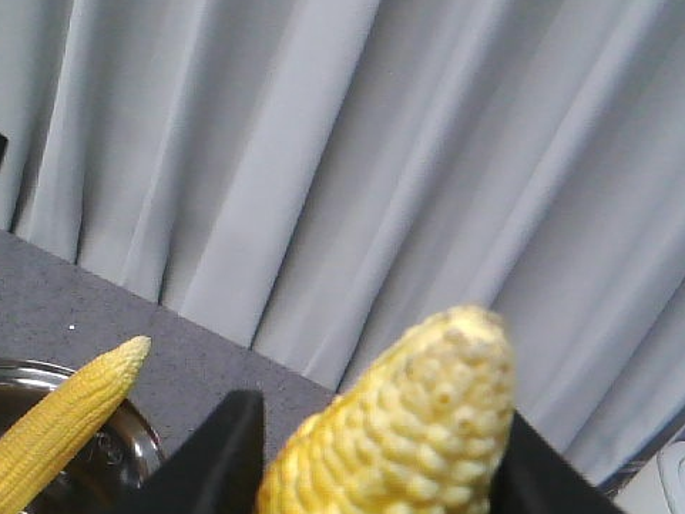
I'd like the distance from the camera to the point at column 597, row 19. [metres] Just the number.
=> 0.641
Need depth of the cob seen at column 396, row 489 from the camera. [metres] Just the number.
=> 0.090
The point at column 537, row 258 closer than 0.38 m to the lens? (yes/no)
=> No
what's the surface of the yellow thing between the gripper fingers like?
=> It's bumpy, covered in rounded kernels.
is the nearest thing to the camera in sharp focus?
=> No, it's blurry
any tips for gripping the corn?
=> Grip gently around the middle
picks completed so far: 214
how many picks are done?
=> 214 picks
The point at column 177, row 244 and the point at column 37, row 450: which one is nearer to the camera?
=> point at column 37, row 450
